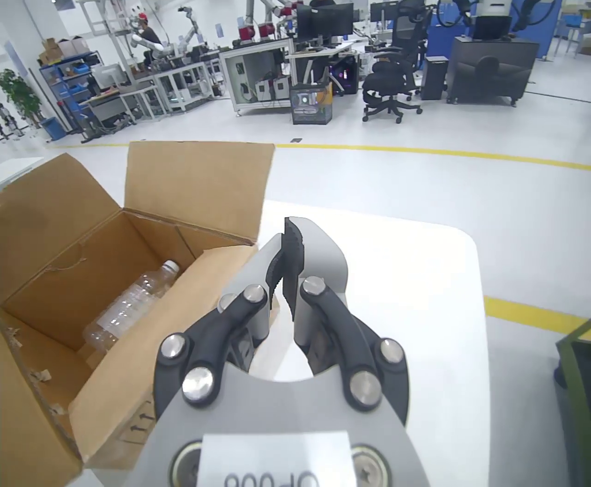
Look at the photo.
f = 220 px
The distance from the camera to point (179, 288) is 26.8 centimetres.
Measured from the camera, the closer of point (99, 410) and point (212, 147) is point (99, 410).
The depth of point (334, 150) is 214.5 centimetres.
